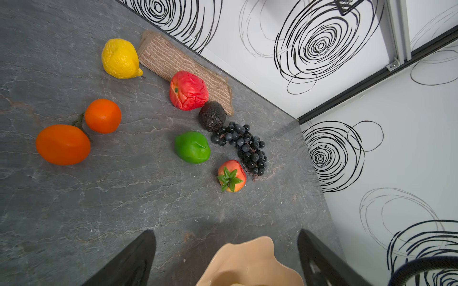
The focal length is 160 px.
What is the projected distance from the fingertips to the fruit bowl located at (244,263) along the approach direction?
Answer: 9.1 cm
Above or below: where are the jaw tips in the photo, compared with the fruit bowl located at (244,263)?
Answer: above
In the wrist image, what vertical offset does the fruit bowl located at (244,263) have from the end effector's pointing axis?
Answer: 19.0 cm down
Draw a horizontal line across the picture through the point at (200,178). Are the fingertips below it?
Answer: yes
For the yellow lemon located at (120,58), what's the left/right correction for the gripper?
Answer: 15.9 cm left
